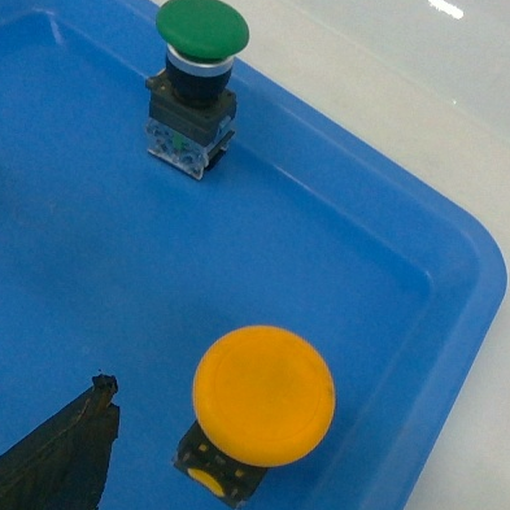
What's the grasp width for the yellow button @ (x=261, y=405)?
3.8 centimetres
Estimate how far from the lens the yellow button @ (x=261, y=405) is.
13.5 centimetres
